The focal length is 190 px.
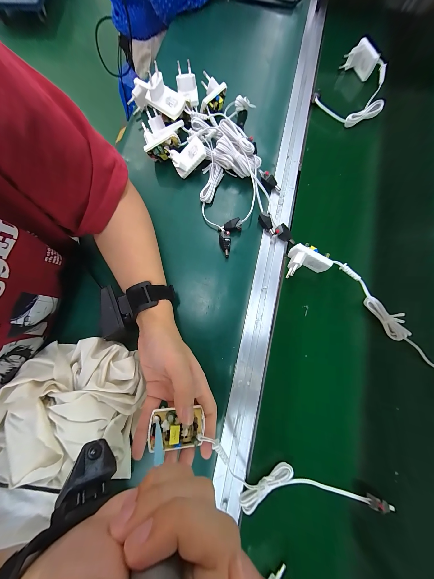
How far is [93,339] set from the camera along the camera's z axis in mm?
243

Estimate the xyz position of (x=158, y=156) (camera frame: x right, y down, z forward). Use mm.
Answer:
(-102, -232, 337)

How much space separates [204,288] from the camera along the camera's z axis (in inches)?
13.42

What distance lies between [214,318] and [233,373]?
88 mm

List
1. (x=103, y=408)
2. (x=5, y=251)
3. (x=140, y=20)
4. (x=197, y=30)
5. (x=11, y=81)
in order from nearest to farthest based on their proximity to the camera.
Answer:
(x=11, y=81) → (x=5, y=251) → (x=103, y=408) → (x=197, y=30) → (x=140, y=20)

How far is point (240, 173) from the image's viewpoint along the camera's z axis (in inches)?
13.10

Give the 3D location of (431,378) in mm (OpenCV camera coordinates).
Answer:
(574, 238, 518)

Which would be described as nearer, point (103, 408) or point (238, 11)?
point (103, 408)

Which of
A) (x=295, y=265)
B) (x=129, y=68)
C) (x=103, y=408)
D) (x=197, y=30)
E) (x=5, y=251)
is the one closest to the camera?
(x=5, y=251)

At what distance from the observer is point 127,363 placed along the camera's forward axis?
0.788 feet

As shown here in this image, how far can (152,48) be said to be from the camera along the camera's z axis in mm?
683

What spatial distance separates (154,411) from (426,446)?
696 millimetres

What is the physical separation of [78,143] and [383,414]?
2.875 feet

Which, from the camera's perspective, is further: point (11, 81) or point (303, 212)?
point (303, 212)

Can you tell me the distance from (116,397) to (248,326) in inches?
7.62

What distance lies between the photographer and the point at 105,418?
0.731 feet

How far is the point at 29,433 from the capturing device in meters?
0.213

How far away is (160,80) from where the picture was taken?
0.308 metres

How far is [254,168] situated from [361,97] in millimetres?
369

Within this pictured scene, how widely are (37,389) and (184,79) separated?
550 mm

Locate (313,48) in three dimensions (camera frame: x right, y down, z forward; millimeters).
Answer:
(210, -522, 419)

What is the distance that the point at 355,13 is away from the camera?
1.574 ft

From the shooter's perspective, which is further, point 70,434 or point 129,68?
point 129,68
